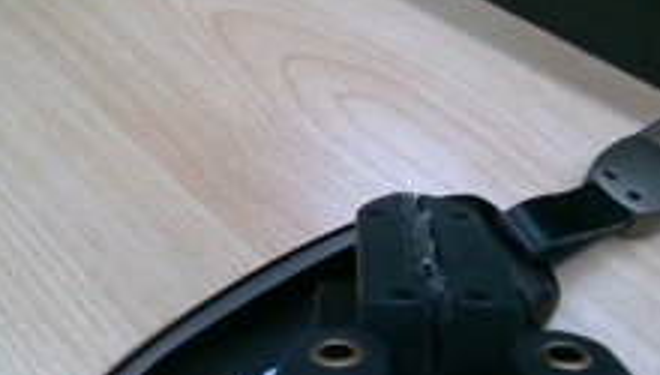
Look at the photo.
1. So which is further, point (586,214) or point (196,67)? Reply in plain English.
I'd go with point (196,67).
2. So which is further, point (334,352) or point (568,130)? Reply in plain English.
I'd go with point (568,130).
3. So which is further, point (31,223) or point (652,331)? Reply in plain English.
I'd go with point (31,223).
